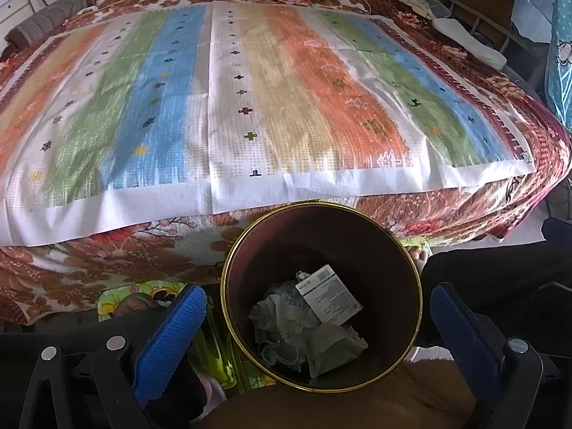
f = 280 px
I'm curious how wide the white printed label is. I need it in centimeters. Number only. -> 6.9
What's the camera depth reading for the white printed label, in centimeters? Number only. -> 45.6
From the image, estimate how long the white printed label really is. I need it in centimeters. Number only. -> 9.9
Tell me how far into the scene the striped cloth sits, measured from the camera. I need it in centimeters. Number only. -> 38.3
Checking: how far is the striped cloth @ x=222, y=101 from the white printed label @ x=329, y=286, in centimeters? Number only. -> 34.4
